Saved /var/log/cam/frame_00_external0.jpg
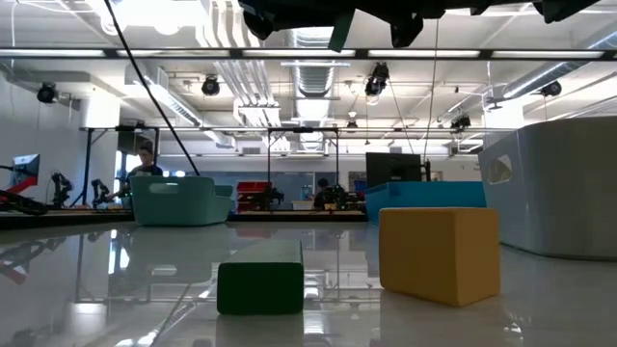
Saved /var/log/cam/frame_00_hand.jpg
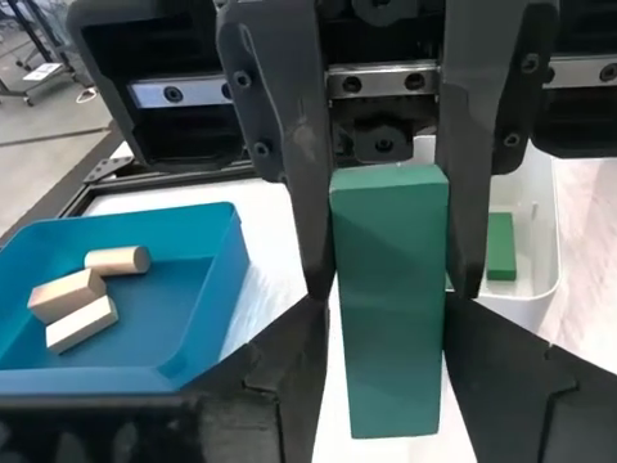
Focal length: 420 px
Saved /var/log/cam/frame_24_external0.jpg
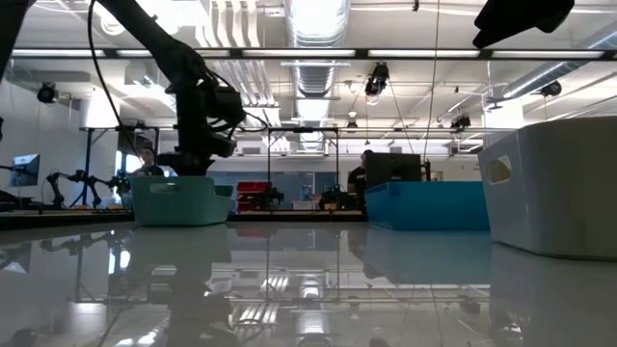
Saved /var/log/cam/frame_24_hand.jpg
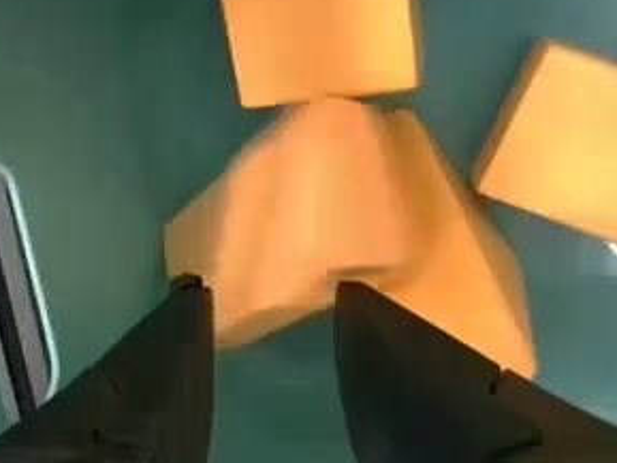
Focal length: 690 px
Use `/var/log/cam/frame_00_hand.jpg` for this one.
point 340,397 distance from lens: 316 mm
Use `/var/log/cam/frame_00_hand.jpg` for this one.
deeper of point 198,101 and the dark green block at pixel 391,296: point 198,101
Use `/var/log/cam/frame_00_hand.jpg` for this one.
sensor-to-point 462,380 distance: 87 mm
